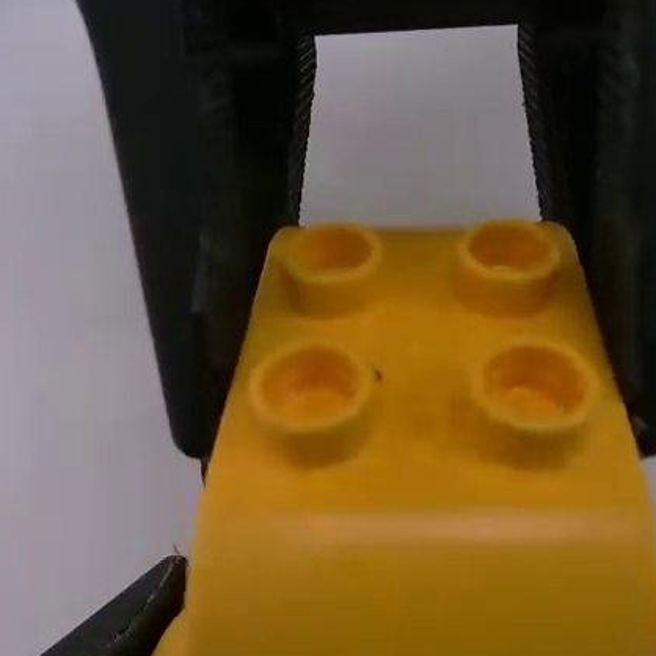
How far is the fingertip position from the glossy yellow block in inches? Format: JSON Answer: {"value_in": 2.2}
